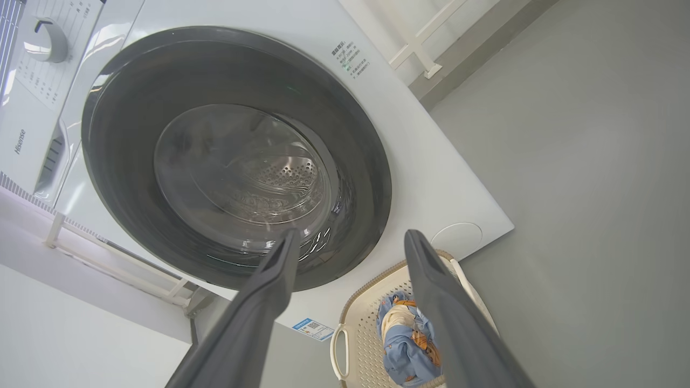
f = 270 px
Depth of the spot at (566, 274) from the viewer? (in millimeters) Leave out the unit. 451
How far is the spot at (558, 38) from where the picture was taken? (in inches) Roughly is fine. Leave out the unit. 32
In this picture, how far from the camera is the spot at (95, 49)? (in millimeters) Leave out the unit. 338
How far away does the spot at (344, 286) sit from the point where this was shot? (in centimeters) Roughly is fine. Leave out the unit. 62
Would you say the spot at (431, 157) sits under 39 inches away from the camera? Yes.
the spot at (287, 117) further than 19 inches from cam No.
